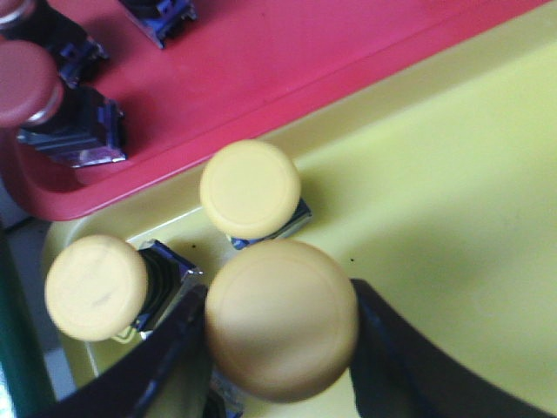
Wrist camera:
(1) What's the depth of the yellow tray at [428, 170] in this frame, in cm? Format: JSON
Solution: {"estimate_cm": 23.4}
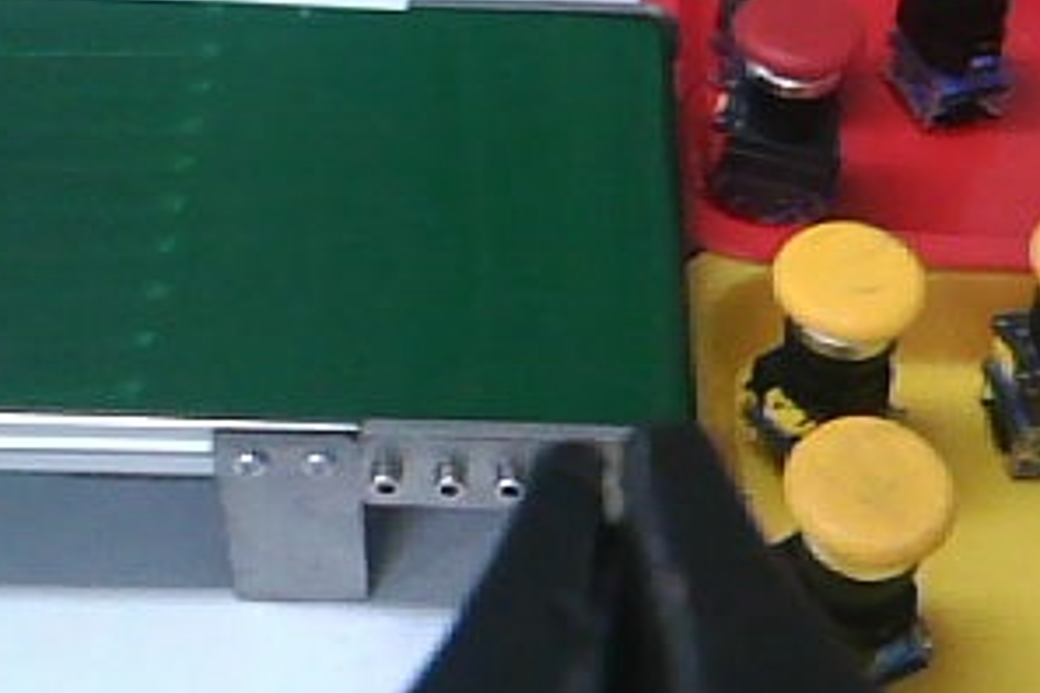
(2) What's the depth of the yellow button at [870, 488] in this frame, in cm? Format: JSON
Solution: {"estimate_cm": 37.9}
